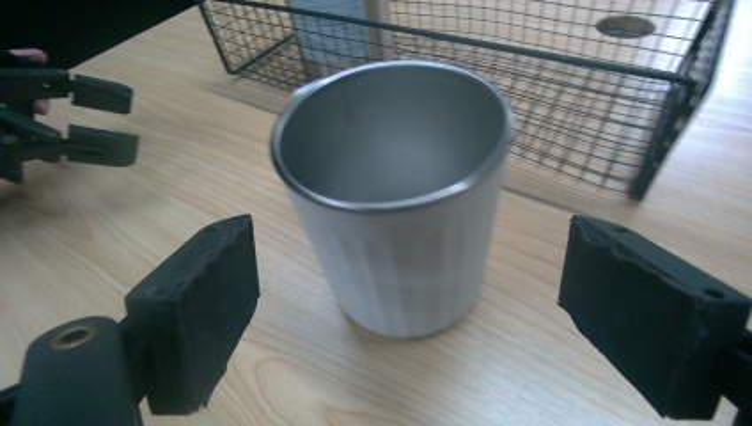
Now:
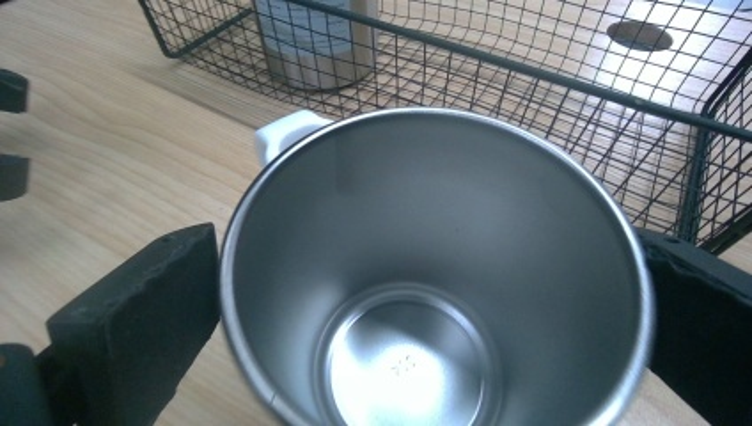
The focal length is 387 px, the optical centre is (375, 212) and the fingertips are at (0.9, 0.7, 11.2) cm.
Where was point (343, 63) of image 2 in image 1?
[359, 59]
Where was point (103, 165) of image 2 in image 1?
[184, 151]
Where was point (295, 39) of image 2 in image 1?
[323, 45]
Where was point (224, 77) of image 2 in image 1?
[273, 85]
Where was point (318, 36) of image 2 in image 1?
[340, 40]
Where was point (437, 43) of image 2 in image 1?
[434, 36]
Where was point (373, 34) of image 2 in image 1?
[384, 35]
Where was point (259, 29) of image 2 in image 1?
[298, 41]
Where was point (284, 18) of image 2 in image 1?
[314, 30]
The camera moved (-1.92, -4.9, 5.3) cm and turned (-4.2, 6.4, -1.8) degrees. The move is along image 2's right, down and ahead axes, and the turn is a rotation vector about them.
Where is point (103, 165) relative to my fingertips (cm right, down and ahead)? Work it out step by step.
Same point in image 1: (184, 151)
Lens distortion: small
With the camera's turn undone = (184, 151) rotated by (4.2, -6.4, 1.8) degrees = (126, 109)
Shift in y = 109 - 165 = -56 px
Pixels from centre = 109 - 212 = -103 px
Depth = (focal length * move down - pixels from centre * move ahead) / shift = (387 * (-4.9) - (-103) * 5.3) / (-56) = (-1896.3 - (-545.9)) / (-56) = -1350.4 / (-56) = 24.1 cm
Right of the camera ~ -17.1 cm
Down from the camera ~ -2.9 cm
From the fingertips = (right, down, depth) - fingertips = (-17.1, -2.9, 24.1) - (0.9, 0.7, 11.2) = (-18.0, -3.6, 12.9) cm
Would closing now pinch that exact spot? no
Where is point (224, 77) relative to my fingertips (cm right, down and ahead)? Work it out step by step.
Same point in image 1: (273, 85)
Lens distortion: small
With the camera's turn undone = (273, 85) rotated by (4.2, -6.4, 1.8) degrees = (226, 43)
Shift in y = 43 - 77 = -34 px
Pixels from centre = 43 - 212 = -169 px
Depth = (focal length * move down - pixels from centre * move ahead) / shift = (387 * (-4.9) - (-169) * 5.3) / (-34) = (-1896.3 - (-895.7)) / (-34) = -1000.6 / (-34) = 29.4 cm
Right of the camera ~ -11.6 cm
Down from the camera ~ -10.4 cm
From the fingertips = (right, down, depth) - fingertips = (-11.6, -10.4, 29.4) - (0.9, 0.7, 11.2) = (-12.5, -11.1, 18.2) cm
Would closing now pinch that exact spot? no
